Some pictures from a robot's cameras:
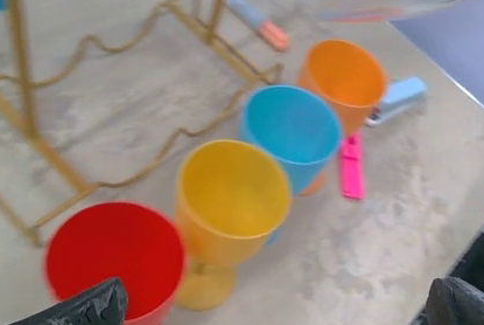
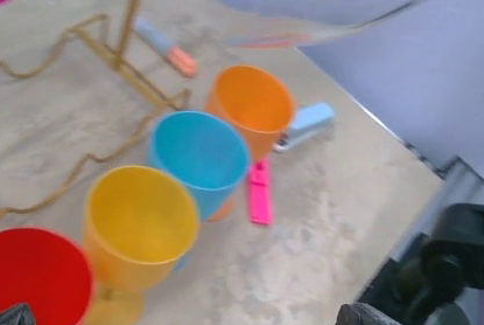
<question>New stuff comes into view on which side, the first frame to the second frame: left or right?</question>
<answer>right</answer>
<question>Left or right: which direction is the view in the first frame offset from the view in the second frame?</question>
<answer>left</answer>
